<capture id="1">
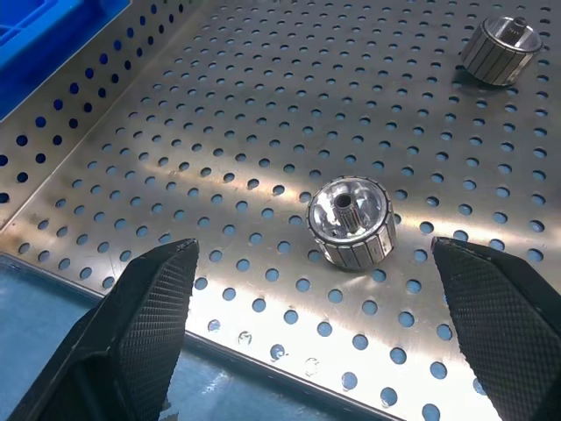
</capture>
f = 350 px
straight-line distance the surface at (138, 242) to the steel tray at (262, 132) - 10.1 cm.
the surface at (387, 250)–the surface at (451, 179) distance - 6.3 cm.
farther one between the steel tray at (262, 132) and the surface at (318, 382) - The steel tray at (262, 132).
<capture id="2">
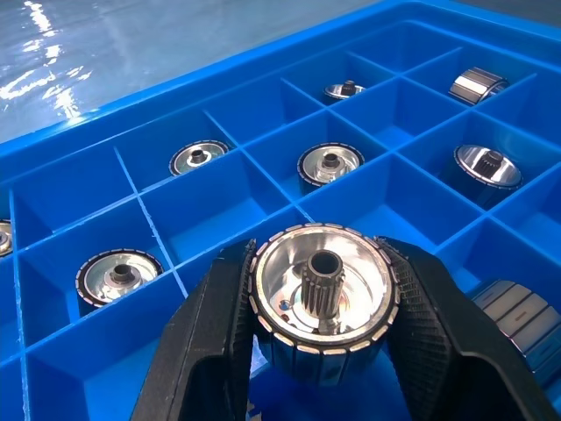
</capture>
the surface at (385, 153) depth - 16.3 cm.
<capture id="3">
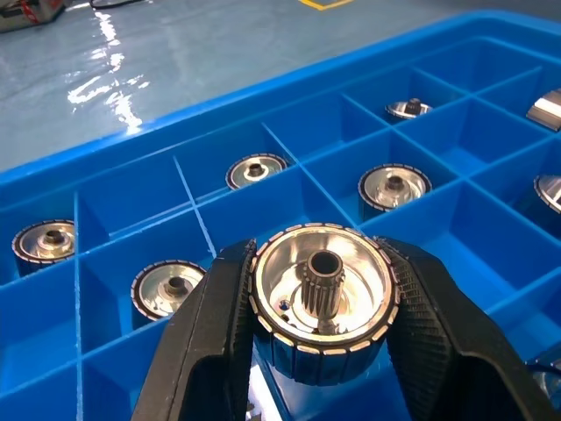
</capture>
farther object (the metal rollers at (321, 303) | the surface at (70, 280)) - The surface at (70, 280).
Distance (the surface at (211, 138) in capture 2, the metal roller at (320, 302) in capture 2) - 15.2 cm.
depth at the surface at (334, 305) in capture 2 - 7.5 cm.
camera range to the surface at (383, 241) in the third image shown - 9.8 cm.
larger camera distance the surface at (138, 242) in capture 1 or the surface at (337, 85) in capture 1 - The surface at (337, 85) in capture 1.
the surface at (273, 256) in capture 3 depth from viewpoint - 8.8 cm.
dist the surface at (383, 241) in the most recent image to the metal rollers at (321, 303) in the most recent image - 3.1 cm.
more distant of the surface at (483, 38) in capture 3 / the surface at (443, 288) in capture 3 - The surface at (483, 38) in capture 3.
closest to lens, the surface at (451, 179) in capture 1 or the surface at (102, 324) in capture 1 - The surface at (102, 324) in capture 1.
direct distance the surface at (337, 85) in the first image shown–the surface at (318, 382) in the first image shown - 18.5 cm.
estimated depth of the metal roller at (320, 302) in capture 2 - 7.4 cm.
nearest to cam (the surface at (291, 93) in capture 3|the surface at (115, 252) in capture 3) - The surface at (115, 252) in capture 3.
